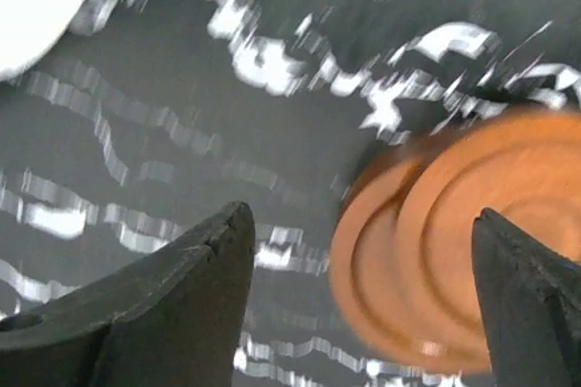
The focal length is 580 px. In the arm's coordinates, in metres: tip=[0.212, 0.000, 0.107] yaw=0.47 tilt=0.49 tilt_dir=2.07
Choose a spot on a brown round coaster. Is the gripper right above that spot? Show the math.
Brown round coaster: at (551, 166)
Going straight down, the gripper lands at: (367, 104)
Offset right in the image ≈ 0.068 m
Offset up in the image ≈ -0.012 m
Image right, in the arm's axes = (cos(yaw), sin(yaw)) = (cos(0.47), sin(0.47)) = (0.892, 0.453)
Image up, in the arm's axes = (-sin(yaw), cos(yaw)) = (-0.453, 0.892)
Move = offset right * image right + offset up * image up = 0.068 * (0.892, 0.453) + (-0.012) * (-0.453, 0.892) = (0.066, 0.020) m
Target = tip + move = (0.212, 0.000) + (0.066, 0.020) = (0.278, 0.020) m
Distance to move = sqrt(0.066^2 + 0.020^2) = 0.069 m
Lined up (within 0.02 m)? 0.069 >= 0.02, so no
